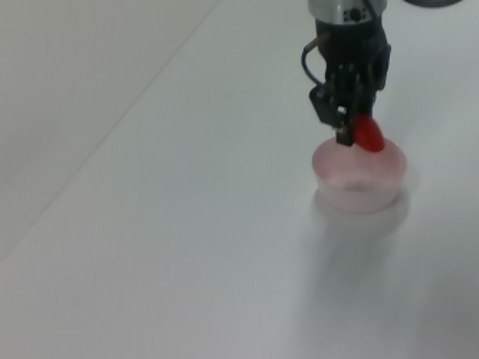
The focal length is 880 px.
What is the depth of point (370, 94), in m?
1.039
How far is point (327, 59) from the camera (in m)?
0.971
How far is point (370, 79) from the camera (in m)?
1.018
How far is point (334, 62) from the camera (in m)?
0.966
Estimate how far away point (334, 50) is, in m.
0.957
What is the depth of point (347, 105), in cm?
100.6
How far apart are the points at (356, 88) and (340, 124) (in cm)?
4.5
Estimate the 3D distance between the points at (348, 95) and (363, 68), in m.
0.036
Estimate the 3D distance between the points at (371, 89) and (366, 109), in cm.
3.7
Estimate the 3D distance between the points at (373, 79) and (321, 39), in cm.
9.8
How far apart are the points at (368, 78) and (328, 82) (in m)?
0.060
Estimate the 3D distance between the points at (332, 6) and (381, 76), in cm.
16.5
